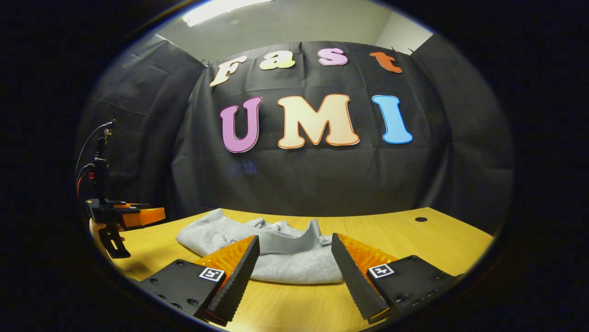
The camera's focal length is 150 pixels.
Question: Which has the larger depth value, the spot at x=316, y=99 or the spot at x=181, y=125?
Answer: The spot at x=181, y=125

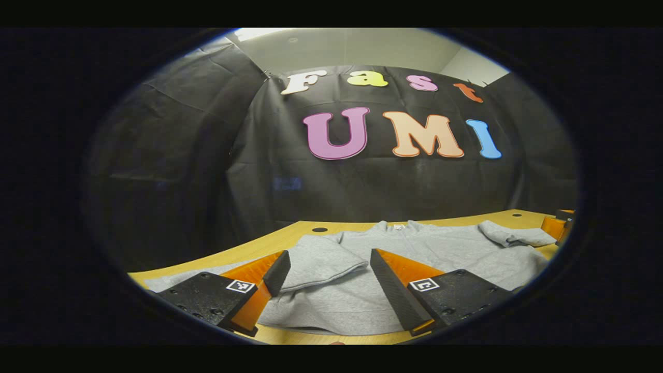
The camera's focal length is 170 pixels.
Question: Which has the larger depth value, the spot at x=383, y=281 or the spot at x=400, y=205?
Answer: The spot at x=400, y=205

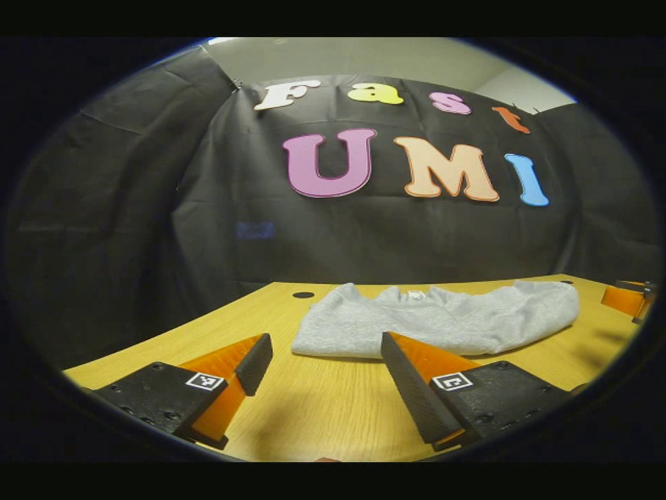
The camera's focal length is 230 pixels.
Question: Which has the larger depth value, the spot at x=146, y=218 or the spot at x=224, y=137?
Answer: The spot at x=224, y=137

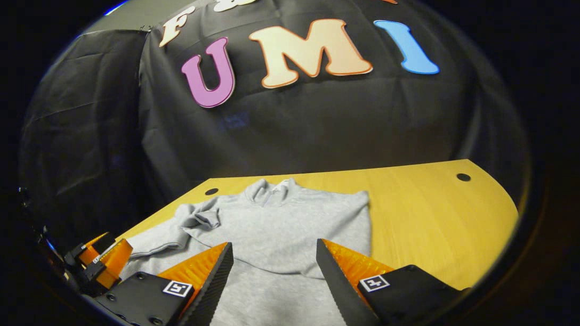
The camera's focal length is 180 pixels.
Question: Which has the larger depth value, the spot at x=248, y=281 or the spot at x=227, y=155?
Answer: The spot at x=227, y=155

